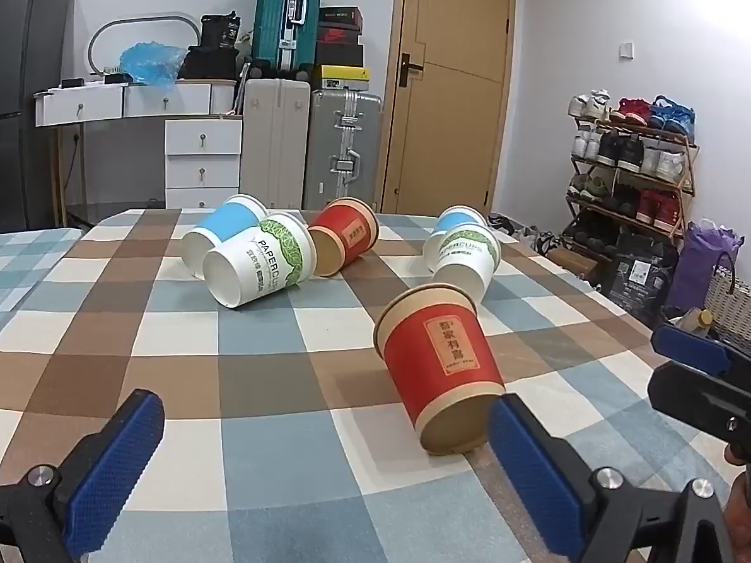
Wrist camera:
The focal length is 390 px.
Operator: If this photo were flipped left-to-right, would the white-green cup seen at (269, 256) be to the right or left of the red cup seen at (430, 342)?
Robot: right
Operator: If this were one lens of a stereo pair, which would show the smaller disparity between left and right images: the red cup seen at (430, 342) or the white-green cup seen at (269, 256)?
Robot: the white-green cup
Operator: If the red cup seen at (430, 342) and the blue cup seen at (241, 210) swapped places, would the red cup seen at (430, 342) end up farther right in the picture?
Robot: no
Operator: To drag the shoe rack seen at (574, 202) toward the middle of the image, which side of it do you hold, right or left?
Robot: left
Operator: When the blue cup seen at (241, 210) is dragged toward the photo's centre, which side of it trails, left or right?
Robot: left
